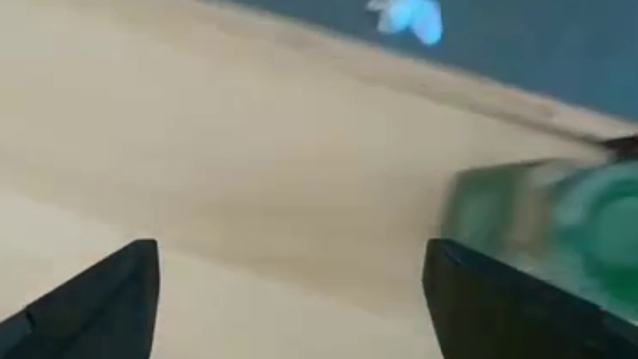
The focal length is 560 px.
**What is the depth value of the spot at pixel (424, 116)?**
around 10.6 inches

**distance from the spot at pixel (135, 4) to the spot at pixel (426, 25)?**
around 39.8 inches

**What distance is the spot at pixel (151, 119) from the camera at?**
around 10.3 inches

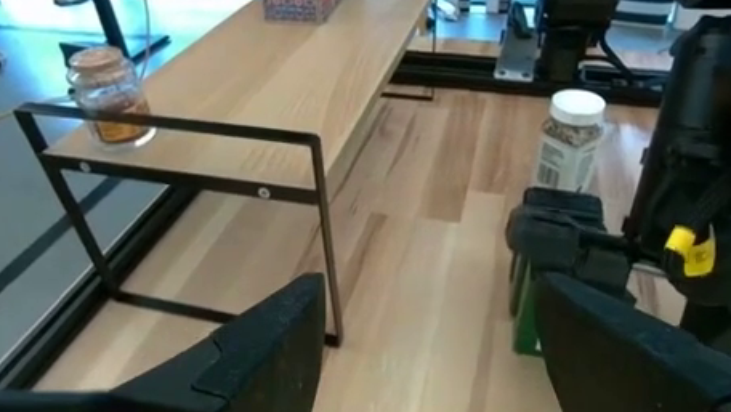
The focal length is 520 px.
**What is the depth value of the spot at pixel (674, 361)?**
around 2.5 inches

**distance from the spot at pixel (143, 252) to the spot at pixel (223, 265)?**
around 3.2 inches

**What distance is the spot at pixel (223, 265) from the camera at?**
around 18.4 inches

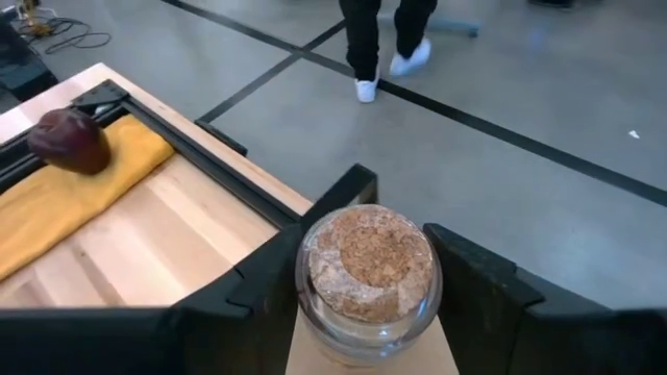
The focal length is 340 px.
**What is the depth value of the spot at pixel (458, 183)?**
around 50.8 inches

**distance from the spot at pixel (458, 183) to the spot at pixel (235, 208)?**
around 43.3 inches

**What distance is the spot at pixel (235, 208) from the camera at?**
around 14.1 inches

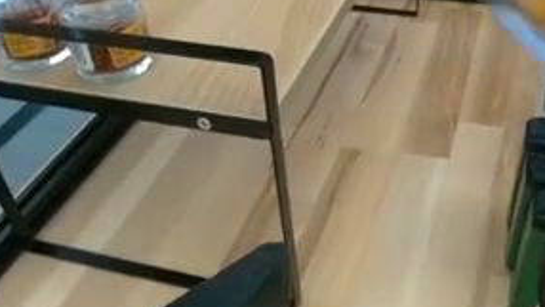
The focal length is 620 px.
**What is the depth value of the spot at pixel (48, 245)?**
around 17.8 inches

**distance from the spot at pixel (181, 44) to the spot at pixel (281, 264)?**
around 8.2 inches

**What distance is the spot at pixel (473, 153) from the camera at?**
around 19.1 inches

